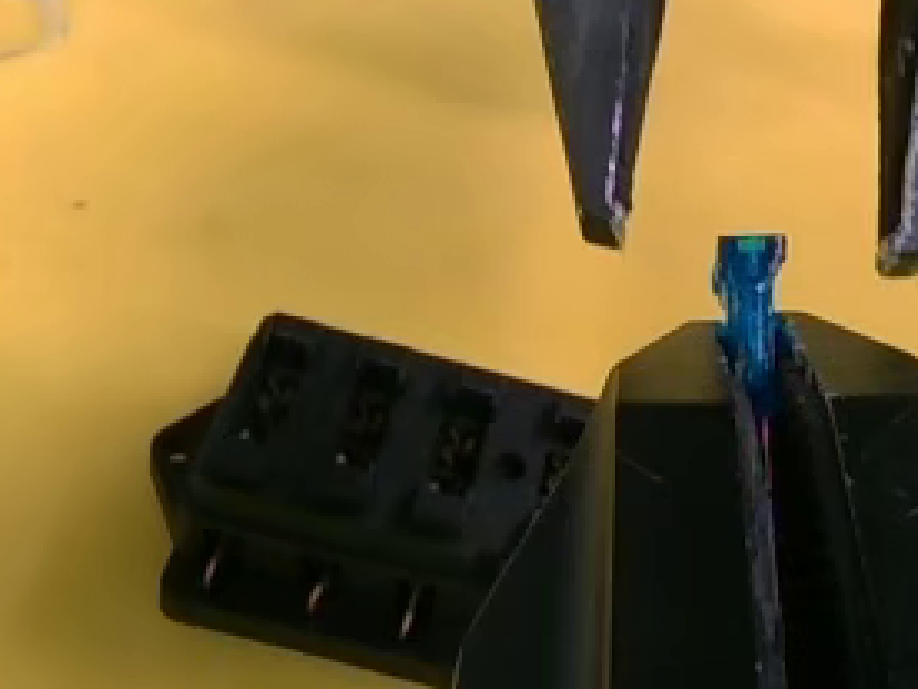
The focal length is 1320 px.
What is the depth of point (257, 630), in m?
0.194
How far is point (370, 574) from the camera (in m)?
0.190
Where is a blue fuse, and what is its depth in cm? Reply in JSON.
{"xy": [750, 261], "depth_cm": 9.4}
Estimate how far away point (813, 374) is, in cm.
8.3
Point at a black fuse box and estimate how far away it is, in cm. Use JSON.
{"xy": [350, 497], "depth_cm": 18.6}
